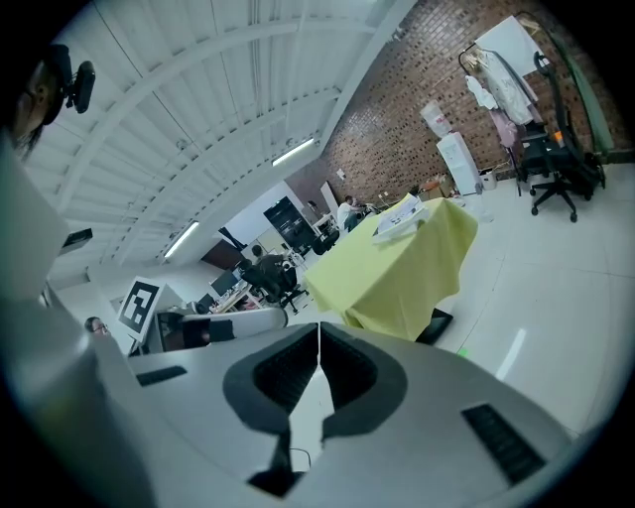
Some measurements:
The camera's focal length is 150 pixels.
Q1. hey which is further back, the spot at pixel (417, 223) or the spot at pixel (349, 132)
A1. spot at pixel (349, 132)

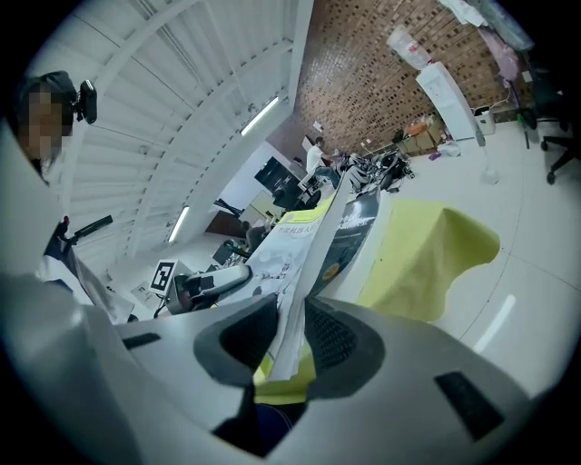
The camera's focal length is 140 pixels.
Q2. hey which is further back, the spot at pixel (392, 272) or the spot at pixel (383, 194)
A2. spot at pixel (383, 194)

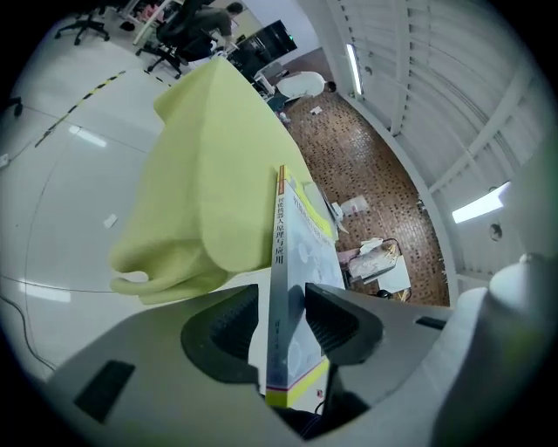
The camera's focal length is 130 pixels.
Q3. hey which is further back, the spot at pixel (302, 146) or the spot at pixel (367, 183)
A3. spot at pixel (302, 146)

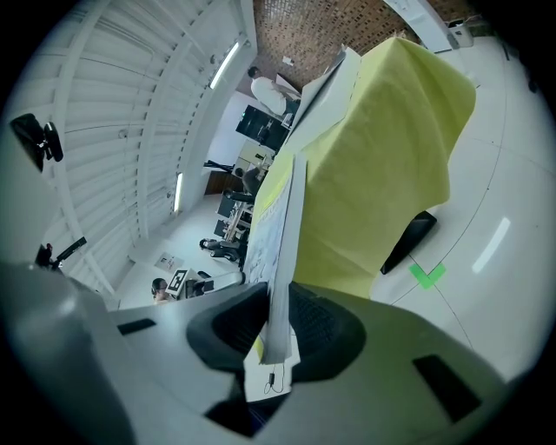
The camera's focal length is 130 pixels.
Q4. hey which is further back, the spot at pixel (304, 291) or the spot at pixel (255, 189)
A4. spot at pixel (255, 189)

